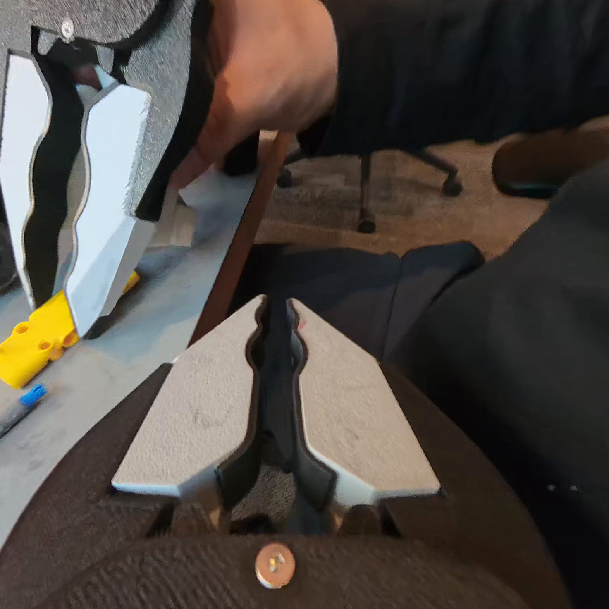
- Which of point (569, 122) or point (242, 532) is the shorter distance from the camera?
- Point (242, 532) is the nearer one.
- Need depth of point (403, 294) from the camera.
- Looks like 0.275 m.
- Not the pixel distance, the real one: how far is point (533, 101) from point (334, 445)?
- 0.249 m or so.
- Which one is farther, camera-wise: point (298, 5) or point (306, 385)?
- The farther one is point (298, 5).
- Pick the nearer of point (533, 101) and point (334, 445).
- The closer one is point (334, 445).
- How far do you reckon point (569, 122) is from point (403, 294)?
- It comes to 0.148 m.
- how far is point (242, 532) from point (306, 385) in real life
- I get 0.163 m.
